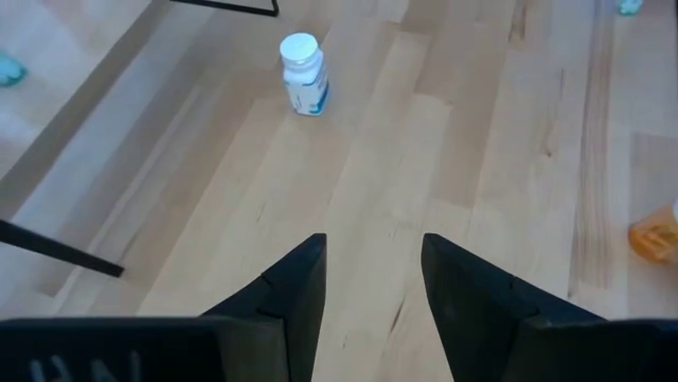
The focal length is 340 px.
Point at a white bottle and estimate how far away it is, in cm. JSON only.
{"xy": [304, 74], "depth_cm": 36.0}
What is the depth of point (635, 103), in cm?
37.9
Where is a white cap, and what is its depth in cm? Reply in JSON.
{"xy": [300, 44], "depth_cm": 35.2}
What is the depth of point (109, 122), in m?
0.445
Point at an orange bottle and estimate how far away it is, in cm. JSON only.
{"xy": [653, 232], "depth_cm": 29.4}
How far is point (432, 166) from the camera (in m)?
0.371
